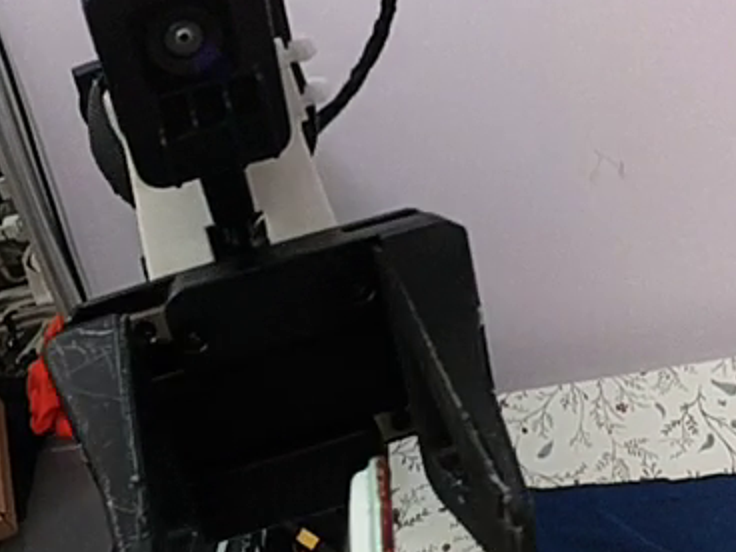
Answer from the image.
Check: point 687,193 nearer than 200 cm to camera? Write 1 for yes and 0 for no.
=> 1
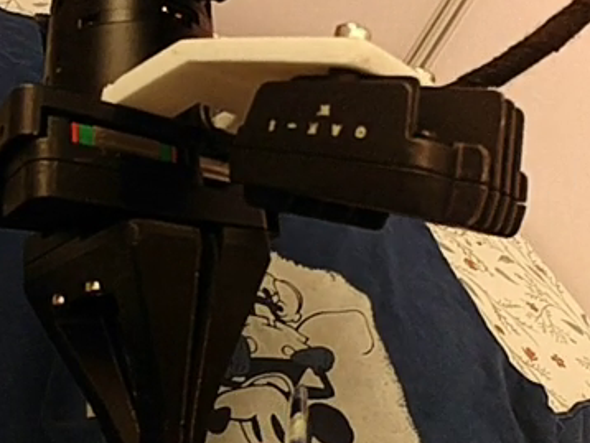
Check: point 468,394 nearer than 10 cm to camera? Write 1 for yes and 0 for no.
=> 0
